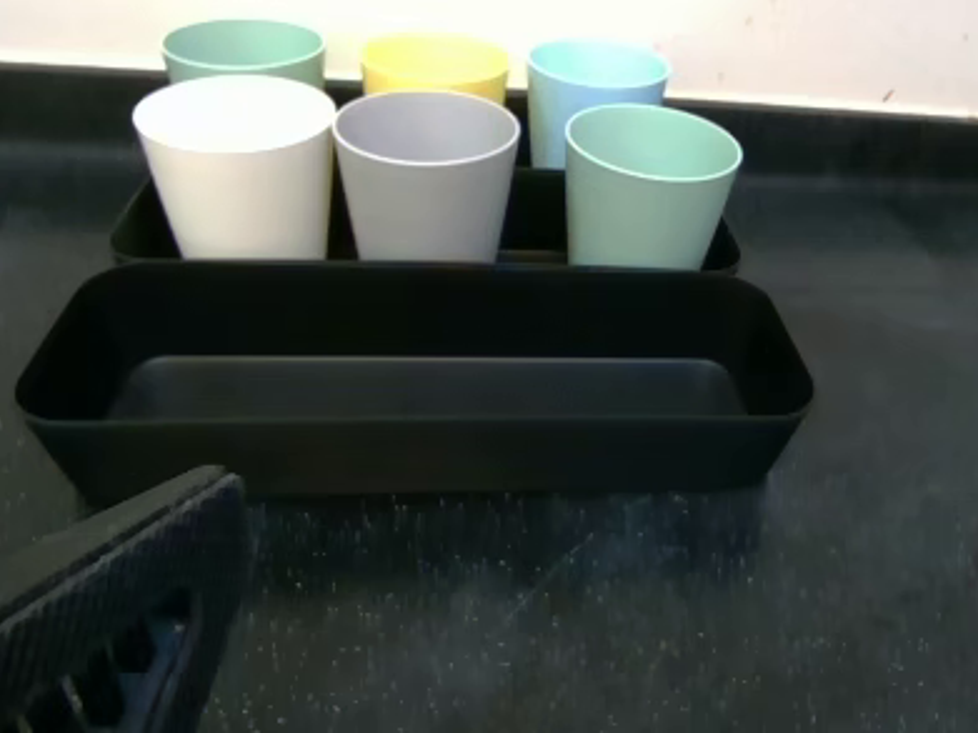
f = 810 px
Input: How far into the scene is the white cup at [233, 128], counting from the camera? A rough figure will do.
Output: Around 35 centimeters.
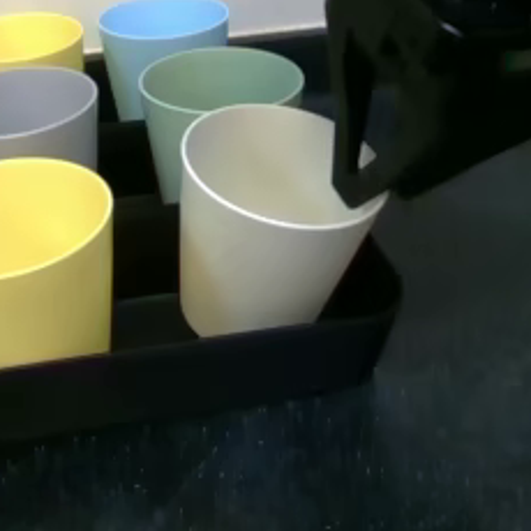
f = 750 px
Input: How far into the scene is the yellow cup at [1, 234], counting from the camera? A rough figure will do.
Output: Around 29 centimeters.
